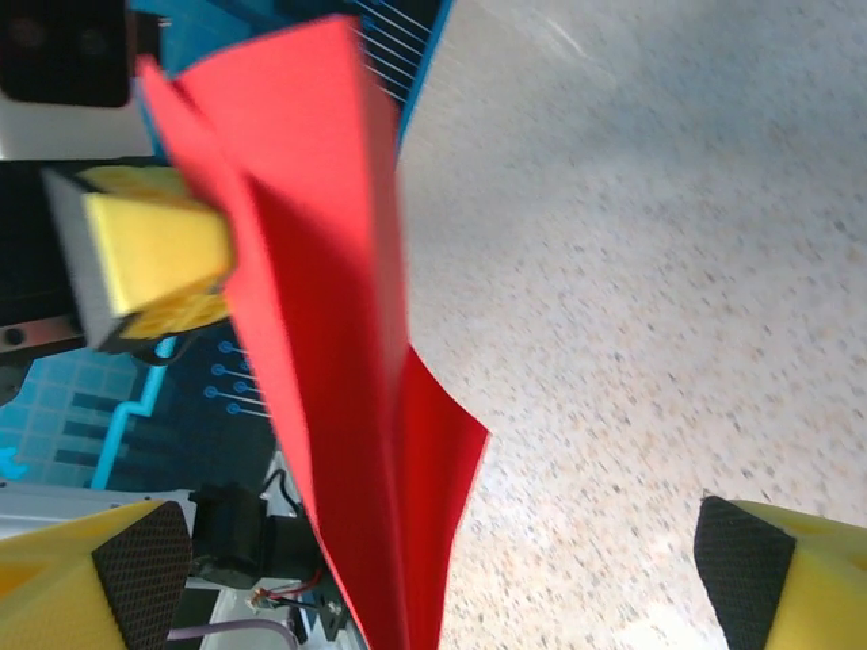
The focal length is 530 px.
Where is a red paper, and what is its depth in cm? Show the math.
Position in the image: (278, 127)
Edge pixels: (247, 43), (447, 561)
Size in the image = √((447 - 247)² + (561 - 43)²) = 555 px
Actual size ≈ 13.9 cm
Distance from the camera = focal length · actual size / size in the image = 530 · 13.9 / 555 = 13.3 cm
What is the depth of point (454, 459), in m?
0.141
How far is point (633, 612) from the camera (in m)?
0.256
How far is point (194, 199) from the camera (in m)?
0.151
